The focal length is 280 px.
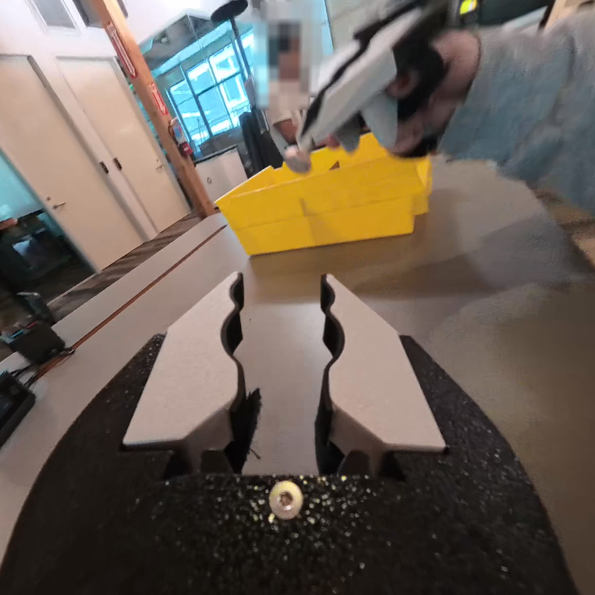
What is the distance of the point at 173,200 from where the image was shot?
16.033 ft

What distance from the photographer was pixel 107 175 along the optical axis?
3.79 m

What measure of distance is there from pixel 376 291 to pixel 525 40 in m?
0.21

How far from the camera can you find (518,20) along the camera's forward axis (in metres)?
4.09

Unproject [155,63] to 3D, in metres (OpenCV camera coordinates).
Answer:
(-2.397, -3.925, 4.706)

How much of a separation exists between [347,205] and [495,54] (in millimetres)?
180

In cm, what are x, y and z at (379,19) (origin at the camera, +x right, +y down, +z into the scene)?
(5.8, -19.8, 21.1)

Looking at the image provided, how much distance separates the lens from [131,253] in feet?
13.33

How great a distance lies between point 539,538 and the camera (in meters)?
0.05

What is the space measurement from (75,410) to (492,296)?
0.41m

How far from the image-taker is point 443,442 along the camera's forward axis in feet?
0.21

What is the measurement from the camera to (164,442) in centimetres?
6.0

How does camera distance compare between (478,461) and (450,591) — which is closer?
(450,591)

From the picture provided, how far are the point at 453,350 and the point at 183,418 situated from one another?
19.6 cm

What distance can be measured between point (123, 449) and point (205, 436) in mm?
17

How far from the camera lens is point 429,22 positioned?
0.578 feet

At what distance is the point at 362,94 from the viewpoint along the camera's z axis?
6.98 inches

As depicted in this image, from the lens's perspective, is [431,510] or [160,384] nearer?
[431,510]

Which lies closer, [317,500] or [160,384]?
[317,500]

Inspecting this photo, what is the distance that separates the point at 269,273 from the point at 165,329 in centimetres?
16.1

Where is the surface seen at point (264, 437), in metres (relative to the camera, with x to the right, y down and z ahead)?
(-0.023, 0.096, 0.190)
